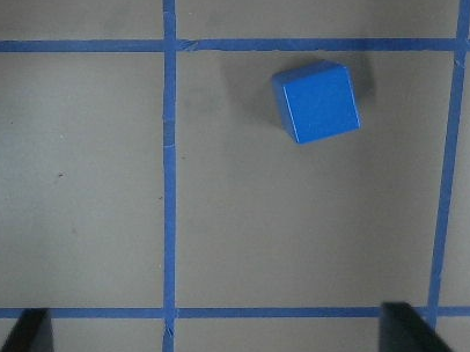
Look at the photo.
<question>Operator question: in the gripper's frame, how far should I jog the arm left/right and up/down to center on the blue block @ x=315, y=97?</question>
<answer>9.2 cm to the right; 5.0 cm up</answer>
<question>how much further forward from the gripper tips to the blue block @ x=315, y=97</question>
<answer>24.2 cm</answer>
